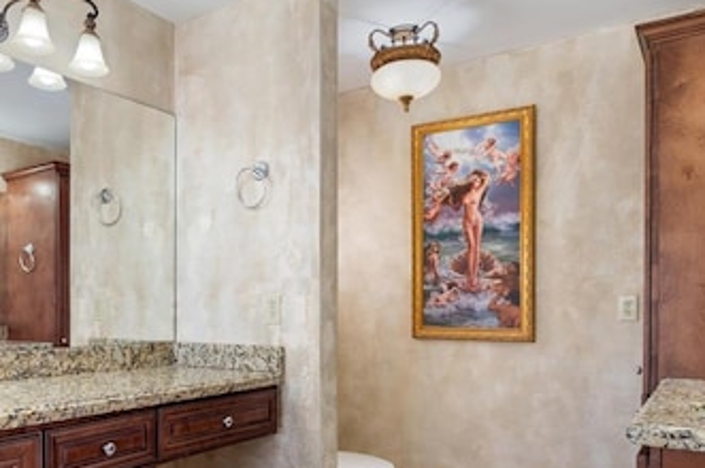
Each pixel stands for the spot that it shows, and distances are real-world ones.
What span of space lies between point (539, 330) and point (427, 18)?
152 centimetres

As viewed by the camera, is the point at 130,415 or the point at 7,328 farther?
the point at 7,328

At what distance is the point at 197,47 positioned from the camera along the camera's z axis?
8.81 ft

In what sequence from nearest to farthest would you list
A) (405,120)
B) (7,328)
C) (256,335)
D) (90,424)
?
(90,424) → (7,328) → (256,335) → (405,120)

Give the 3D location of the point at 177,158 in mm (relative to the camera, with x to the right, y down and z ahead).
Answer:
(-770, -323, 2678)

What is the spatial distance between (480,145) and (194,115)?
1447mm

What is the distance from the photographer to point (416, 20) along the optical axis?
2.89 meters

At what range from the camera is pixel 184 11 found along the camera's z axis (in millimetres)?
2643

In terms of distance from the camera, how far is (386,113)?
140 inches

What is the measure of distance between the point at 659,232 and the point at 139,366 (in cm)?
198

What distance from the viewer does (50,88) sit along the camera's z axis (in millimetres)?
2221

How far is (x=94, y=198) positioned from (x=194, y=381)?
0.88 metres

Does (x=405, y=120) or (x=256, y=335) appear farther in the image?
(x=405, y=120)

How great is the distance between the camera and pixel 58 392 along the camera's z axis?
1.69 metres

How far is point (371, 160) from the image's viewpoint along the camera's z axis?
3591mm

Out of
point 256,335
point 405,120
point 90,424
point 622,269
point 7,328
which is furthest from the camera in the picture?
point 405,120

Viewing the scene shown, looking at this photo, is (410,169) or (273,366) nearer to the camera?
(273,366)

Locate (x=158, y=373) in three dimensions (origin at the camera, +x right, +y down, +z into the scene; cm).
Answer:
(-74, 53, 225)

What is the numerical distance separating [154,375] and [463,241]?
174 cm

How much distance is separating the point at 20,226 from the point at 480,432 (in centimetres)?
234

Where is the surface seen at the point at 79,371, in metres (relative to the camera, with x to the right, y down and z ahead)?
(-1.04, 0.52, 2.20)

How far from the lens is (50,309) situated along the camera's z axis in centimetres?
217

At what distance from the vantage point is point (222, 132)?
8.43 ft
